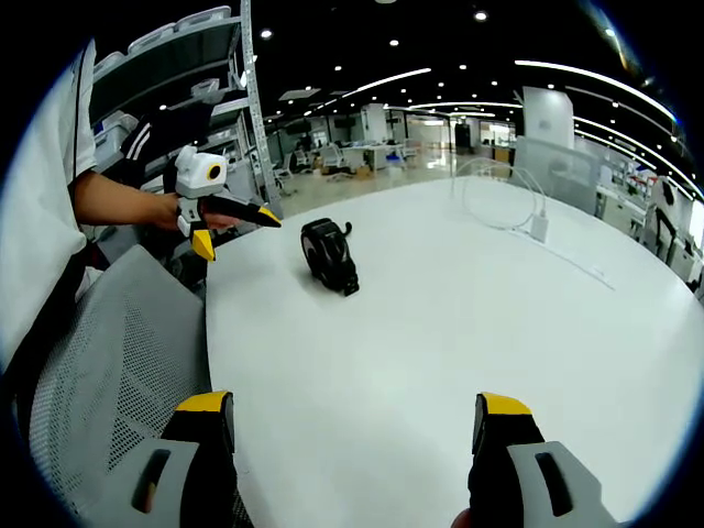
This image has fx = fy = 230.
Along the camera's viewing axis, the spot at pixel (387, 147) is 426 cm out.
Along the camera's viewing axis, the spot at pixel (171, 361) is 20 cm out.
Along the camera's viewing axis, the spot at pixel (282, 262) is 40 cm out.
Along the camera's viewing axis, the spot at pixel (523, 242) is 37 cm out.
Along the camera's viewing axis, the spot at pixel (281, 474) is 13 cm out.
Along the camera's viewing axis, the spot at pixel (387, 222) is 49 cm out.
